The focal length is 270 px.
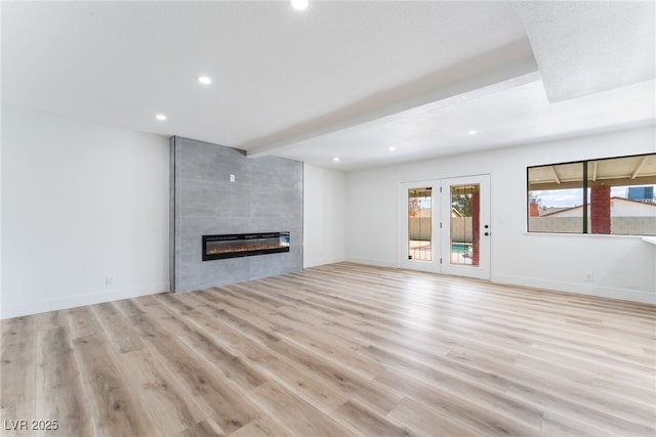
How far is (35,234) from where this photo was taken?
134 inches

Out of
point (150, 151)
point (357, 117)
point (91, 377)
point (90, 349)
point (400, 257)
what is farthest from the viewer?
point (400, 257)

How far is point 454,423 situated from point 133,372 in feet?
7.68

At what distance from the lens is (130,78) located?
261cm

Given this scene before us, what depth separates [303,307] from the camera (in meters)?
3.66

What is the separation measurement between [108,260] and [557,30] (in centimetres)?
550

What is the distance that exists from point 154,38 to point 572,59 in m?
3.08

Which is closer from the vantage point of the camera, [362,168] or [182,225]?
[182,225]

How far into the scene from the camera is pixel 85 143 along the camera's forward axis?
379 cm

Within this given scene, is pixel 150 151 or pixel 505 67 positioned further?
pixel 150 151

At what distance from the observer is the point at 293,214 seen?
6234mm

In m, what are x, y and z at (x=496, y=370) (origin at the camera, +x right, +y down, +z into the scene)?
(1.34, 1.21, 2.12)

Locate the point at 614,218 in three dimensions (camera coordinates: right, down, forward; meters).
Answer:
(4.50, 0.00, 4.20)

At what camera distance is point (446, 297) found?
13.4ft

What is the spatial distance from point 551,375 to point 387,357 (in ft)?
4.06

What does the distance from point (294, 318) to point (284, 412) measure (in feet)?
5.20

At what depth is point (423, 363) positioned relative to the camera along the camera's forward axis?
223 centimetres

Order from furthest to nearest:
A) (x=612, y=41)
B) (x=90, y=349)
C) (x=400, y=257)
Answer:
(x=400, y=257), (x=90, y=349), (x=612, y=41)

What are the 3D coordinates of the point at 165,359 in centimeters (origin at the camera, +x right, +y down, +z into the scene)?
(-139, 121, 229)

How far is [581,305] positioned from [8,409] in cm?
590

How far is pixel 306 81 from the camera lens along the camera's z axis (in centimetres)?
265

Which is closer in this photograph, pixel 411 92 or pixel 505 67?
pixel 505 67

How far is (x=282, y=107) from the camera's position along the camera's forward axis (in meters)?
3.30
